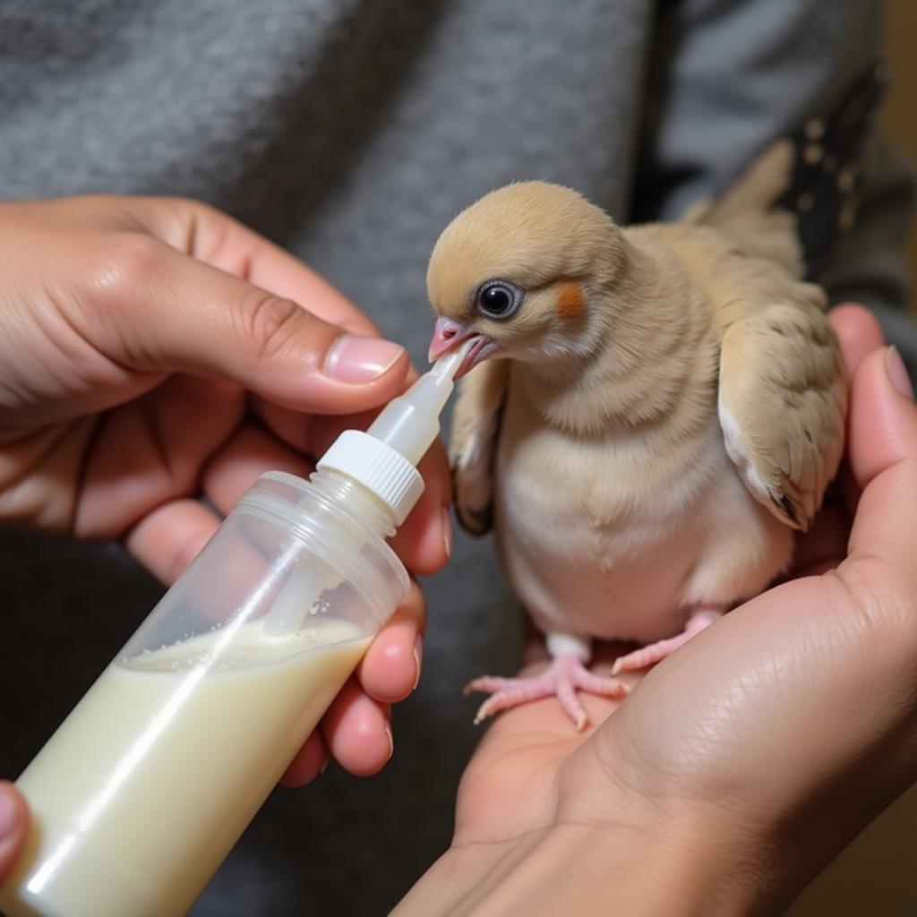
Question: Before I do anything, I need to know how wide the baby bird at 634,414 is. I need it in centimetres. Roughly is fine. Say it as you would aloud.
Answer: Seven centimetres.

